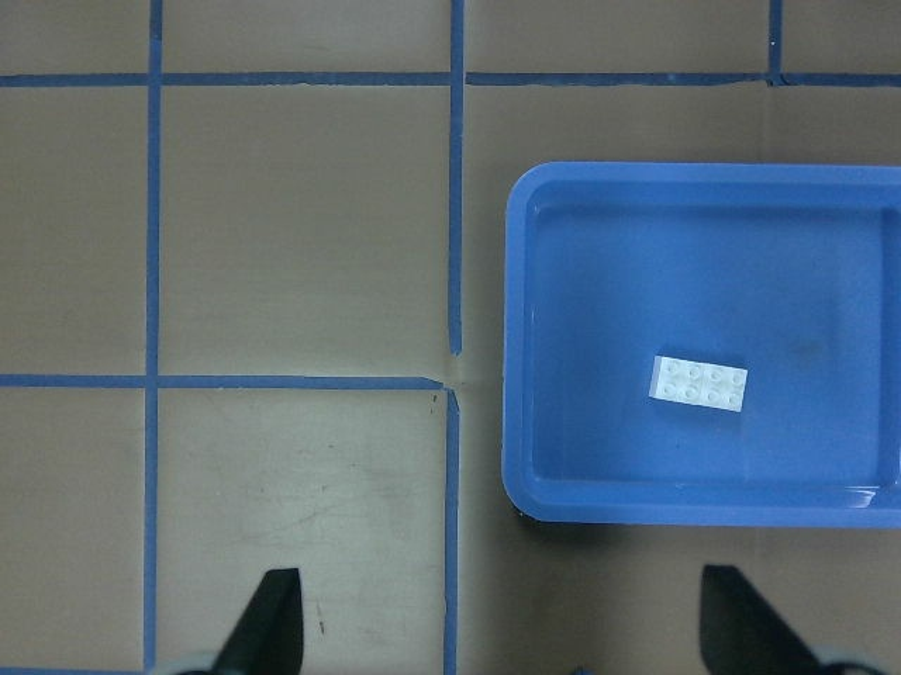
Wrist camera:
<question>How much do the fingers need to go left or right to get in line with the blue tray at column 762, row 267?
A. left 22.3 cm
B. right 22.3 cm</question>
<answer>B</answer>
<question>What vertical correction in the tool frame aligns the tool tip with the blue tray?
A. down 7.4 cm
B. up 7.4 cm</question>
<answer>B</answer>
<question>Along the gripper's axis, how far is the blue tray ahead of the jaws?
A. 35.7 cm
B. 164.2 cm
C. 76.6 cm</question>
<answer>A</answer>
